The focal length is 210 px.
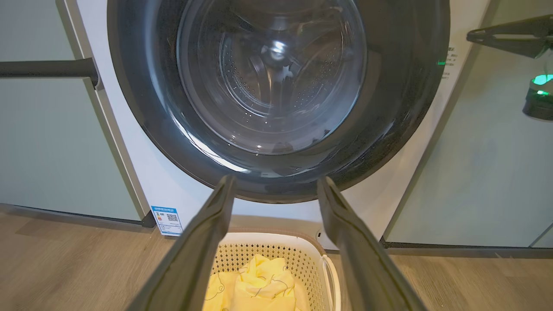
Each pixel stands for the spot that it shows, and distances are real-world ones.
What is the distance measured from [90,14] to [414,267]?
890 mm

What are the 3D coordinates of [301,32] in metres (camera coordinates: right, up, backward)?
(0.035, 0.179, -0.313)

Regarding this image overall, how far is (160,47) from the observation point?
32.2 centimetres

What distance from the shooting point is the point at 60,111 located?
0.40m

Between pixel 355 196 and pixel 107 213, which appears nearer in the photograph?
pixel 355 196

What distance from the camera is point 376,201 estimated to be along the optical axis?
1.529 ft

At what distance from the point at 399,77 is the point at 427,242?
46.8 cm

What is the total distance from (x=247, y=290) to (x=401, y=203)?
1.209ft

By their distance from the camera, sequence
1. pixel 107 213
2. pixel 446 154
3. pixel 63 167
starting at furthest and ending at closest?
pixel 107 213
pixel 63 167
pixel 446 154

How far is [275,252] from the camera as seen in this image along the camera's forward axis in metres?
0.49

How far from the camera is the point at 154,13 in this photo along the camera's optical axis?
0.959 ft

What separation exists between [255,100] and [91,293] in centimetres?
61.3

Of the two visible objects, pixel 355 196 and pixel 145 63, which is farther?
pixel 355 196

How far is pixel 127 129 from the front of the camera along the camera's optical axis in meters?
0.41

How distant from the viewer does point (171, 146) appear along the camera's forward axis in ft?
1.28

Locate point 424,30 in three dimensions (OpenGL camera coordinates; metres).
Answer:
(0.184, 0.154, -0.258)

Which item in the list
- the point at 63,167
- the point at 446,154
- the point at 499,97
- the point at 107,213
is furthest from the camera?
the point at 107,213

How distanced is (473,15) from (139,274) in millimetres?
841

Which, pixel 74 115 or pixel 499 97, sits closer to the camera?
pixel 499 97

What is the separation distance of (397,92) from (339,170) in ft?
0.51

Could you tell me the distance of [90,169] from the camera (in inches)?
18.71

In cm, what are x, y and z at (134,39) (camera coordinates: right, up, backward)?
(-21.4, 16.8, -30.5)

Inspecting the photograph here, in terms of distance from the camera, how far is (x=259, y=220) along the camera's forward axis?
527 mm
